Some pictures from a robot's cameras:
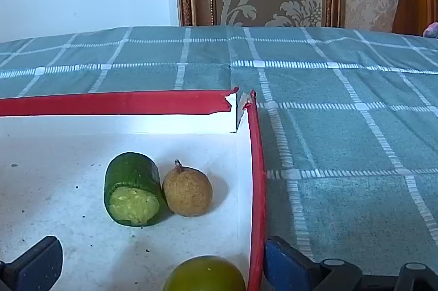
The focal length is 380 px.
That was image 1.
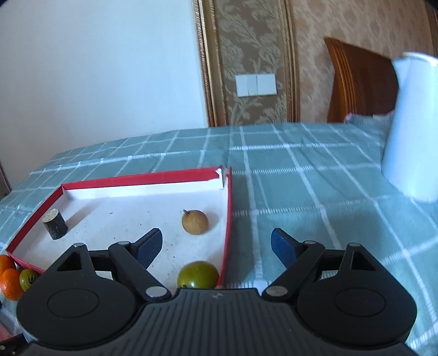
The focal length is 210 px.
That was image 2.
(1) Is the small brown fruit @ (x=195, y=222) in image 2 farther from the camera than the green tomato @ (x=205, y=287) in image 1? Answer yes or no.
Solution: Yes.
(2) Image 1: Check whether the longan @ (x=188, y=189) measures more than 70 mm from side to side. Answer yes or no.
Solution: No.
